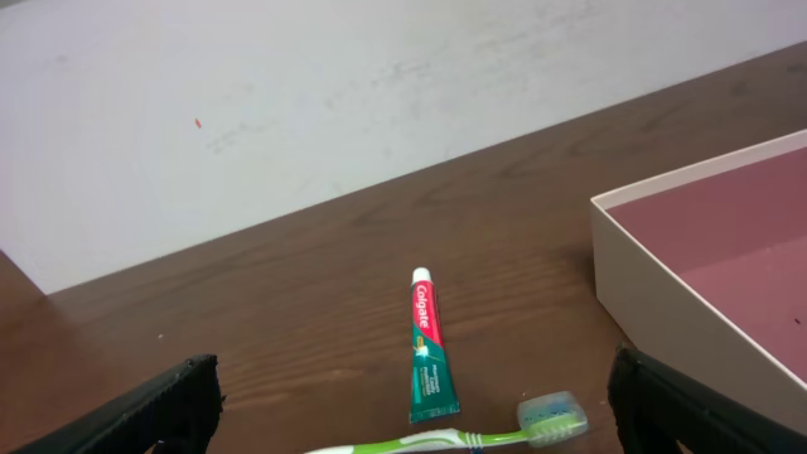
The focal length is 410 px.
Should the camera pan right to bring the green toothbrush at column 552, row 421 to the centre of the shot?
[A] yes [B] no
[A] yes
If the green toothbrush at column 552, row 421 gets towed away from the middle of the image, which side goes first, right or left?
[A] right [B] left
[A] right
